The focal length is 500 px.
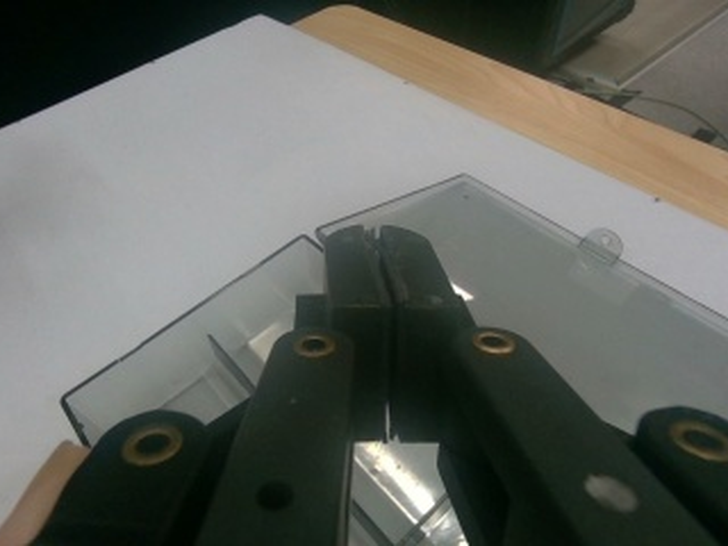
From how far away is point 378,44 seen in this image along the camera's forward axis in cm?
47.7

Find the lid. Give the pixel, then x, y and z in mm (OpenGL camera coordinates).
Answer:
(583, 331), at (106, -28, -245)

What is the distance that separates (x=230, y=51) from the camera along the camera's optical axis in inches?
17.46

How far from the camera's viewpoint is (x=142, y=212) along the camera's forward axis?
312 mm

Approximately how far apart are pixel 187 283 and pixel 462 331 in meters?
0.23

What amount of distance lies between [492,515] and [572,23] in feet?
5.66

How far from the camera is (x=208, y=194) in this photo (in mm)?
321

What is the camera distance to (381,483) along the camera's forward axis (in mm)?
201

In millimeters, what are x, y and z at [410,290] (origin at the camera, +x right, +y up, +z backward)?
(8, -3, -86)

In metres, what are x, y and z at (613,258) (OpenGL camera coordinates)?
(0.133, 0.008, -0.273)

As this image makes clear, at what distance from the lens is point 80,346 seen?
9.79 inches

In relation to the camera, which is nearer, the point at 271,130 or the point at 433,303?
the point at 433,303

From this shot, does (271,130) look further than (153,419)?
Yes

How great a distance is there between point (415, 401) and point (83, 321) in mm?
238

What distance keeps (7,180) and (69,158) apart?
4.4 cm

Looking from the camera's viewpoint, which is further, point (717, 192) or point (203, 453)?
point (717, 192)

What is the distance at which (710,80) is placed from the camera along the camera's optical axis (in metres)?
1.58

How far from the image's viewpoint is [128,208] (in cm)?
31.6
